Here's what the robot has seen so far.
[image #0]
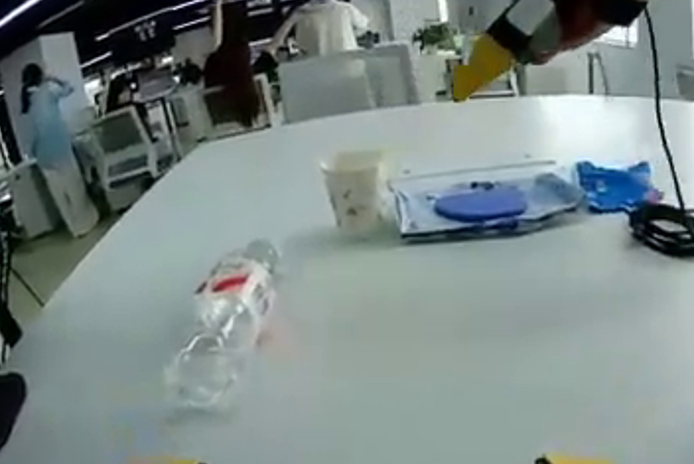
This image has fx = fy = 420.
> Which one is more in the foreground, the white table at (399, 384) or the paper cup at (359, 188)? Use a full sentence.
The nearer to the camera, of the white table at (399, 384) and the paper cup at (359, 188), is the white table.
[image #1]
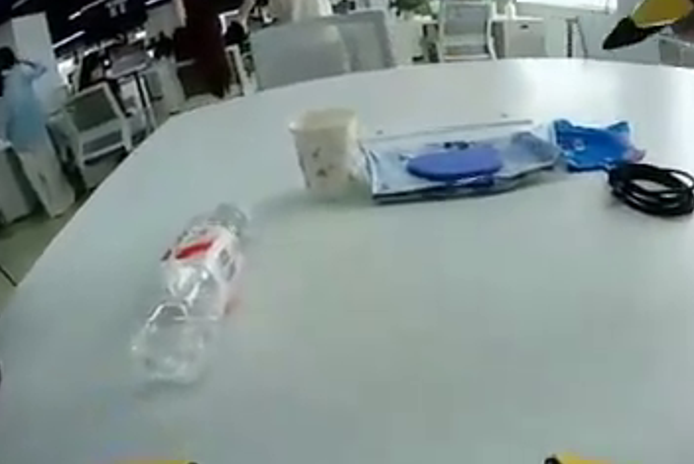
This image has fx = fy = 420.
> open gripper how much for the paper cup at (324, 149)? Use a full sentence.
The span of the paper cup at (324, 149) from edge to edge is 6.4 cm.
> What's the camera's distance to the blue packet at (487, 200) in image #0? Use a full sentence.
The photo places the blue packet at (487, 200) in image #0 at a depth of 46.3 cm.
